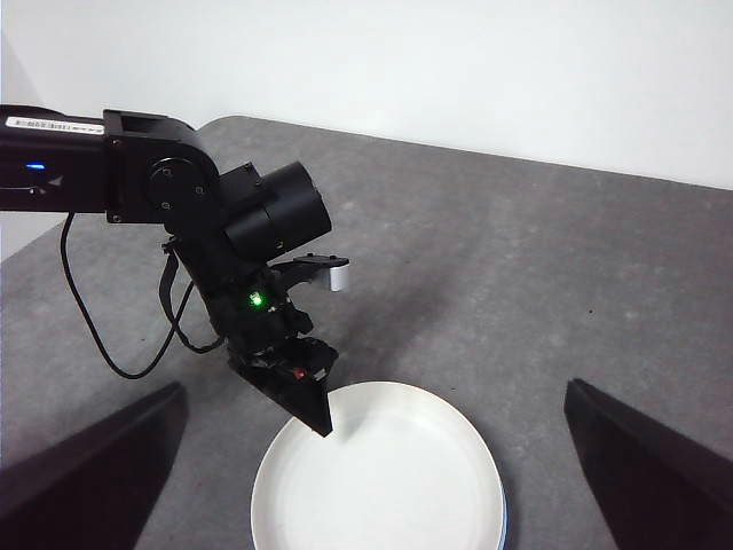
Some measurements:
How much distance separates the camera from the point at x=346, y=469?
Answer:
46.1cm
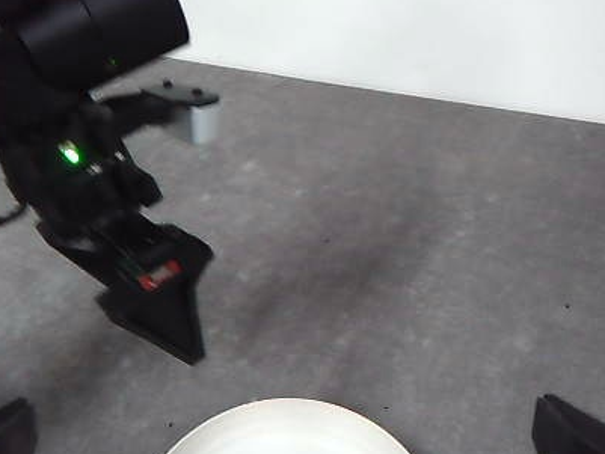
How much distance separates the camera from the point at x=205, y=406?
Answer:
53.2cm
